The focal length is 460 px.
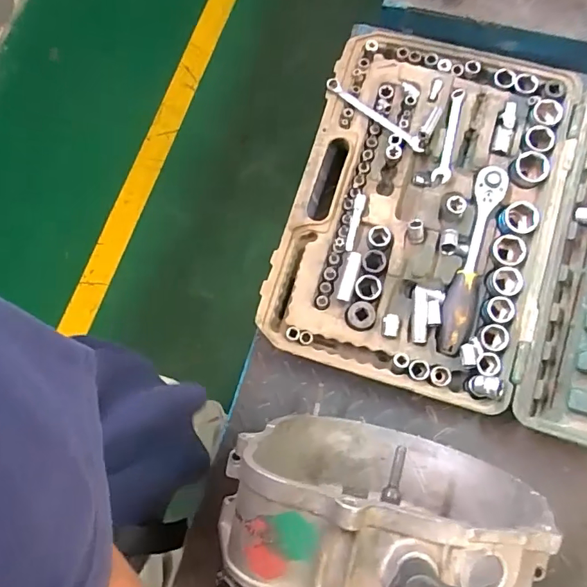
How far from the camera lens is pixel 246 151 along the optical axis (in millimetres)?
1485

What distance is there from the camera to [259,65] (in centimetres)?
148.3

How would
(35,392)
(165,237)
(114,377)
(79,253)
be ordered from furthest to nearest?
1. (79,253)
2. (165,237)
3. (114,377)
4. (35,392)

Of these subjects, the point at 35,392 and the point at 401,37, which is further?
the point at 401,37

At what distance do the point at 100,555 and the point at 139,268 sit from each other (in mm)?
1289

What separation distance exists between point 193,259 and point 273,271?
897mm

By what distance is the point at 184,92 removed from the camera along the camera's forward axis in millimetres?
1466

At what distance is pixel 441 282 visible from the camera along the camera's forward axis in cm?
59.9

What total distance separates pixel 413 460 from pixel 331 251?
280 mm

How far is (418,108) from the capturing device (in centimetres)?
63.3

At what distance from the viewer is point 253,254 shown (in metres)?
1.413

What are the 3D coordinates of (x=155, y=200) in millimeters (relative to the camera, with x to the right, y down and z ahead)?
(-446, -302, 1503)

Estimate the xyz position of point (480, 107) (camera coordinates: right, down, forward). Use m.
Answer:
(0.257, -0.255, 0.637)

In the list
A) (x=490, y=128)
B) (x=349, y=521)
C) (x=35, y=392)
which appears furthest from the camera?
(x=490, y=128)

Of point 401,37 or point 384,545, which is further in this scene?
point 401,37

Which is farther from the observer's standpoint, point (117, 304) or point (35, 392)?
point (117, 304)

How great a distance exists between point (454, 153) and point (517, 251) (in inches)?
6.05

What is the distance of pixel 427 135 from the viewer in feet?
1.993

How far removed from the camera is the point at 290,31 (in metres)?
1.447

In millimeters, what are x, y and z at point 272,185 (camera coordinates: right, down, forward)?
(-65, -338, 1452)

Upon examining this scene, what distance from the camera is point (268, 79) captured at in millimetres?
1467

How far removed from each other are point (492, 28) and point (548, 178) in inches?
11.28

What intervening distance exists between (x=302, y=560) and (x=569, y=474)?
0.429 meters
